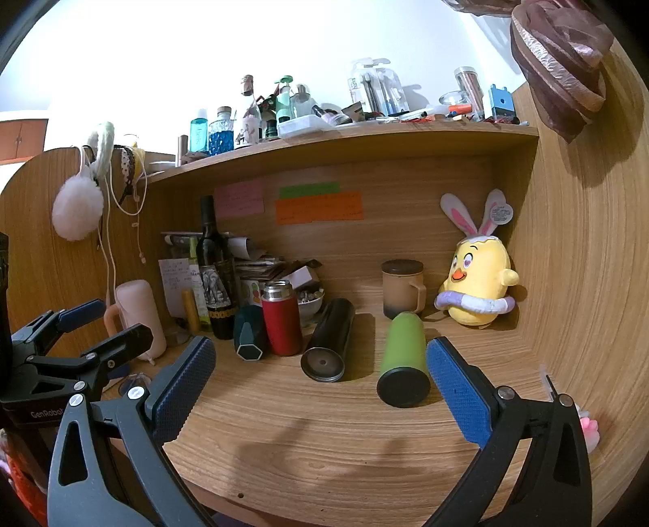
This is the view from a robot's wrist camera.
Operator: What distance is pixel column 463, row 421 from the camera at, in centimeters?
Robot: I'd say 6.7 cm.
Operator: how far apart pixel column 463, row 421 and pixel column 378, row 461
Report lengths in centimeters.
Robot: Just about 18.7 cm.
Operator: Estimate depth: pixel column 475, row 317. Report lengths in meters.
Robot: About 0.385 m from the camera.
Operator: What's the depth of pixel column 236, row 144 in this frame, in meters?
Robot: Around 0.391 m.
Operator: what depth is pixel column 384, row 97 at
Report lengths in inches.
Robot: I'd estimate 16.0 in.
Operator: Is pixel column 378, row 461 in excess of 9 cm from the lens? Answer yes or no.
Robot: Yes.
